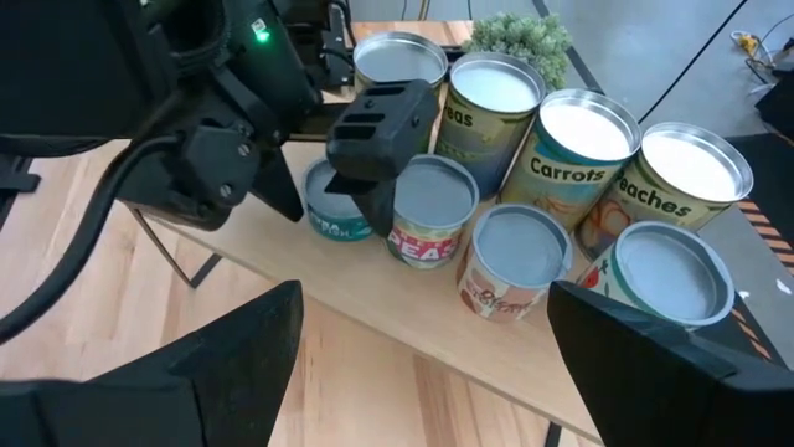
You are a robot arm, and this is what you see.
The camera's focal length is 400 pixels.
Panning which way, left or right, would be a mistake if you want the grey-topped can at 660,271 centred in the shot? left
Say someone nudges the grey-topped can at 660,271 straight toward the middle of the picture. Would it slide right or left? left
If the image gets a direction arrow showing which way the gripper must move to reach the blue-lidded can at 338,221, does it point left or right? left
